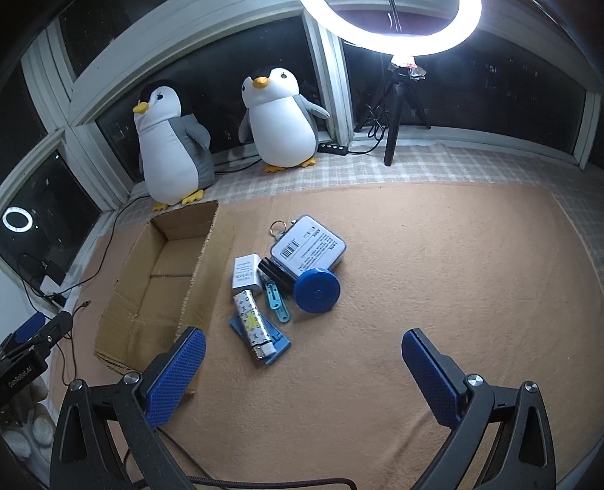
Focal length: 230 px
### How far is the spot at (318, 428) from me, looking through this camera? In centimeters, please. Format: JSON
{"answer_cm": 18.4}

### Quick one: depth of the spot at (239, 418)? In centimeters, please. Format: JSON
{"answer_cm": 20.1}

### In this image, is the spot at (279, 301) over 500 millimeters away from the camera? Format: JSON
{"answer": false}

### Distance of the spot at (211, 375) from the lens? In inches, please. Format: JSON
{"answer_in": 9.3}

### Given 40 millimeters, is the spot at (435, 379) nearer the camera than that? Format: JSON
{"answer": false}

